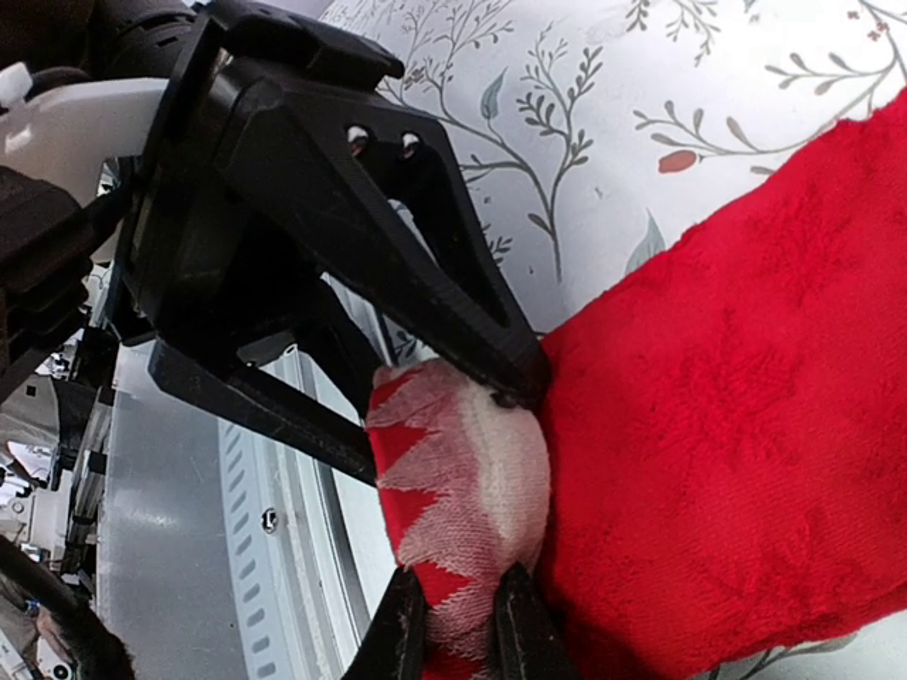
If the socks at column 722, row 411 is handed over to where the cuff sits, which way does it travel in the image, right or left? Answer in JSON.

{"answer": "left"}

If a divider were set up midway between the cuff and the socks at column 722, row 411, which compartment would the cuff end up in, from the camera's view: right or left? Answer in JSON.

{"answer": "left"}

